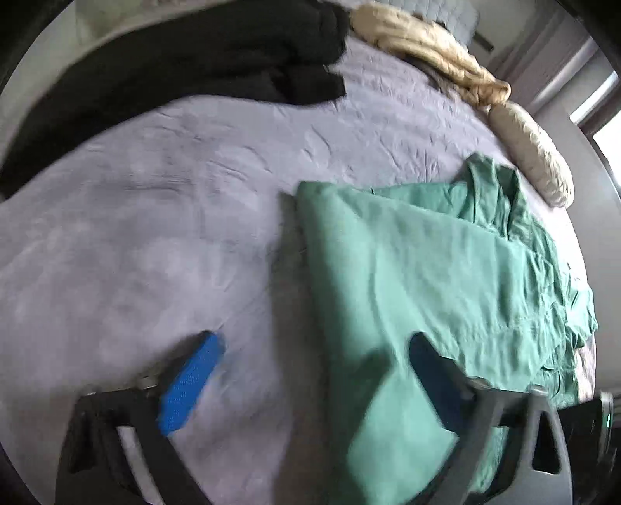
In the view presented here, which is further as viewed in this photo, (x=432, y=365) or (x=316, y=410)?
(x=316, y=410)

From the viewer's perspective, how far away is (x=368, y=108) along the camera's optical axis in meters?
0.253

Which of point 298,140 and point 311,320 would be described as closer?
point 311,320

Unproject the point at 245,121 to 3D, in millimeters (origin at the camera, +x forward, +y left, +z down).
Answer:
(157, 51, -109)

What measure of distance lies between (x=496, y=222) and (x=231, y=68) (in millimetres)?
322

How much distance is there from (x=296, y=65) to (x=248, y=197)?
0.155 m

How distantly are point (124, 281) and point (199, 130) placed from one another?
11.5 cm

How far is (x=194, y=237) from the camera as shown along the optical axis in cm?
12.2

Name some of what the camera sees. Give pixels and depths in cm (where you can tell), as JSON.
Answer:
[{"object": "purple bed cover", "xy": [162, 218], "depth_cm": 11.8}, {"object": "black garment", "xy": [201, 66]}]

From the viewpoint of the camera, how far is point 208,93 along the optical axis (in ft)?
0.488

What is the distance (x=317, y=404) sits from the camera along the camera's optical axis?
12.0 centimetres

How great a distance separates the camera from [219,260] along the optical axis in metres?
0.124

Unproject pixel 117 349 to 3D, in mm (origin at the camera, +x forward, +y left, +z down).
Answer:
(91, 105, 47)

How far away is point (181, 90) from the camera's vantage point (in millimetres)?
138

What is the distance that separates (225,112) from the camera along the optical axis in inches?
6.04

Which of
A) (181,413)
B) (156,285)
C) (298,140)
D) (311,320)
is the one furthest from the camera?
(298,140)

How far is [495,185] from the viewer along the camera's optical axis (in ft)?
0.702
